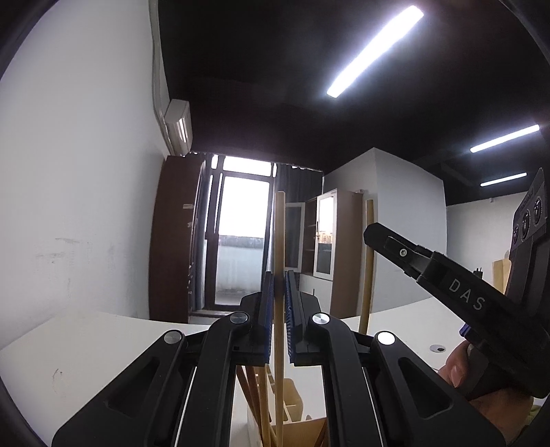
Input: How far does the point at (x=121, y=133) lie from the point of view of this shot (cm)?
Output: ~92.7 cm.
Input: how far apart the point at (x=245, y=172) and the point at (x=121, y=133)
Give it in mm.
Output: ~2428 mm.
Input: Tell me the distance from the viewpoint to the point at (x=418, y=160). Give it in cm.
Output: ~241.9 cm.
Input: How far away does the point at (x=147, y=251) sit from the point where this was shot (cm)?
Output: ~177.4 cm.
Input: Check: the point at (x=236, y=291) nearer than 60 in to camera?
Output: No.
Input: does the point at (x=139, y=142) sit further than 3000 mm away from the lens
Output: No.
